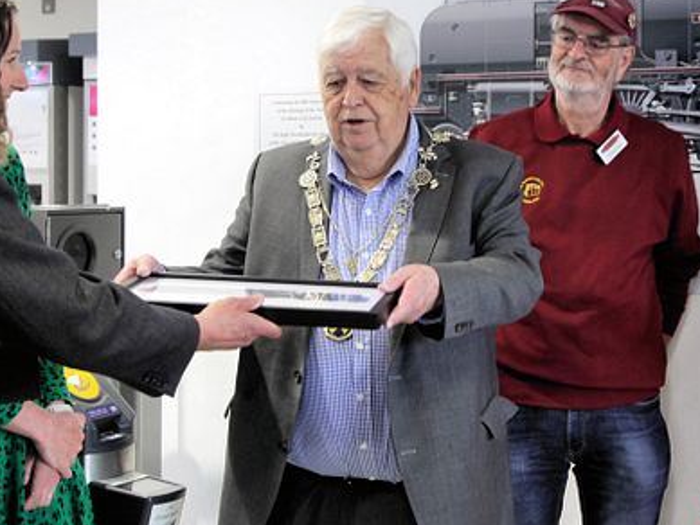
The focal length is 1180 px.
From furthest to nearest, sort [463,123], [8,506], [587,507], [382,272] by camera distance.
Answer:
[463,123]
[587,507]
[382,272]
[8,506]

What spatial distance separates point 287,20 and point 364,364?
172cm

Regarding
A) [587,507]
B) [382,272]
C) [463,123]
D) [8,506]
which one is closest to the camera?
[8,506]

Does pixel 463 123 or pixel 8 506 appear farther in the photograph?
pixel 463 123

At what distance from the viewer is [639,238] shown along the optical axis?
2661 mm

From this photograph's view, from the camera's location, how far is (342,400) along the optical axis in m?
2.01

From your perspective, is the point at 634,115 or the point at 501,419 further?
the point at 634,115

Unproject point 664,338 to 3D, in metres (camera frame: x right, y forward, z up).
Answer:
(0.77, 2.88, -0.19)

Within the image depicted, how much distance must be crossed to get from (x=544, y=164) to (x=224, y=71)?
1228 mm

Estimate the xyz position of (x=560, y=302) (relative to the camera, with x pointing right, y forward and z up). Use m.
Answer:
(0.48, 2.66, -0.09)

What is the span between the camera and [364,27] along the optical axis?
2.05 meters

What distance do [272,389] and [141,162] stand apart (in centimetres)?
182

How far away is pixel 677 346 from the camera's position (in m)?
3.03

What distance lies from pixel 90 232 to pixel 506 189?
1357 millimetres

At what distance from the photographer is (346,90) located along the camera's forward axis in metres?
2.05

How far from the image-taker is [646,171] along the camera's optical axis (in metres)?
2.71

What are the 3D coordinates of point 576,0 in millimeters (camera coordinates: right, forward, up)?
(535, 2762, 618)

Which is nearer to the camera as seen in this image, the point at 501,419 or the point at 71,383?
the point at 501,419

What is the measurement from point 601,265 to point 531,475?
1.64ft

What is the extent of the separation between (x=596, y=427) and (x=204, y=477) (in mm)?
1460

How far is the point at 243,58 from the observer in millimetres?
3524

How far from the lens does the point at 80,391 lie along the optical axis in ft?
9.45

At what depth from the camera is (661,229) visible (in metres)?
2.71
